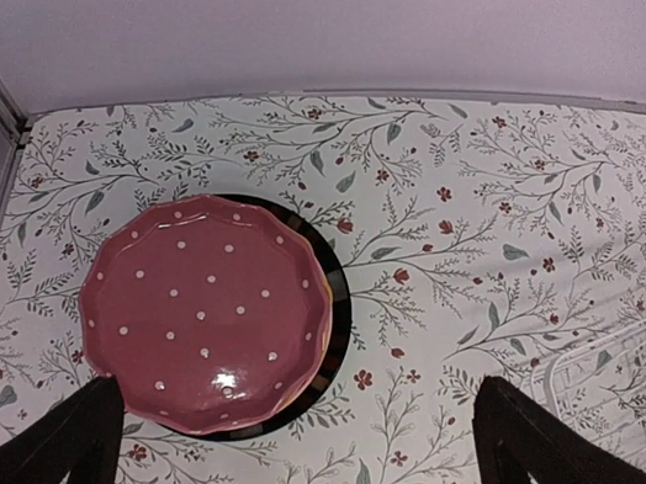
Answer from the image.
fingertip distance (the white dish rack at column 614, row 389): 43.0 centimeters
